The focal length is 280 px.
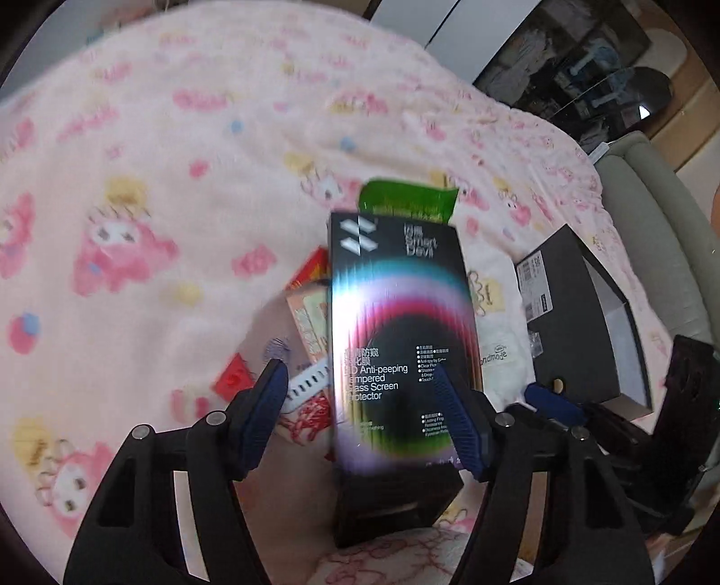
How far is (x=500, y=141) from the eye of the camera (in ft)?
1.884

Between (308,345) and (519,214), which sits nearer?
(308,345)

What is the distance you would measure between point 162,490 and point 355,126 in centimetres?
36.1

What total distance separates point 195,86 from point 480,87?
1851mm

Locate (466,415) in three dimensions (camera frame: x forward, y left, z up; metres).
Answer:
(0.079, -0.036, -0.040)

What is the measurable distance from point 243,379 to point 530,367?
0.274m

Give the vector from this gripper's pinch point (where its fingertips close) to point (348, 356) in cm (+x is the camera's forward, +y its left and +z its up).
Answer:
(1.8, 0.5, 0.1)

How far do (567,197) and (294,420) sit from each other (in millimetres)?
850

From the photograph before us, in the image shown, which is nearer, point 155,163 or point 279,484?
point 279,484

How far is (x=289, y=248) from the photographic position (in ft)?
0.627

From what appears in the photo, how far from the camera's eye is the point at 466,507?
149mm

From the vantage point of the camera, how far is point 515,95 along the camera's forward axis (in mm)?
1256

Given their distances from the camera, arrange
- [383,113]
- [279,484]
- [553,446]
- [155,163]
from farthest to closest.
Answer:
[383,113] → [155,163] → [279,484] → [553,446]

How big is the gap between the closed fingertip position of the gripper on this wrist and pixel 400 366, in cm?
3.4

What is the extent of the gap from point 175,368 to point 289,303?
8.0cm

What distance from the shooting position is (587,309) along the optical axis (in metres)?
0.220

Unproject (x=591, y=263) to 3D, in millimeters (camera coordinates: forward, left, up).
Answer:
(309, -360, 48)

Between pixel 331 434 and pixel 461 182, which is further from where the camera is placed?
pixel 461 182

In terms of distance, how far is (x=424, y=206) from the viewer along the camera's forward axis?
10.38 inches

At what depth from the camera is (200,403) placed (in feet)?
0.402

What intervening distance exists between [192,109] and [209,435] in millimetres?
302

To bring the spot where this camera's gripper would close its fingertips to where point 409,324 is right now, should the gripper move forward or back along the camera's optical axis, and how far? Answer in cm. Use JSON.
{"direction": "forward", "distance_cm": 3.2}

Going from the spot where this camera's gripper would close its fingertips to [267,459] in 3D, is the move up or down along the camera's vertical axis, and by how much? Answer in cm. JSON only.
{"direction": "down", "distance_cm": 5.5}

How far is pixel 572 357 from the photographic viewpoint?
0.723ft

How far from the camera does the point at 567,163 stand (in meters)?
0.713

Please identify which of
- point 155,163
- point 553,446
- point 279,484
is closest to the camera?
point 553,446

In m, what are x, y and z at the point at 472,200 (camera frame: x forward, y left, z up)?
(0.340, -0.157, 0.129)
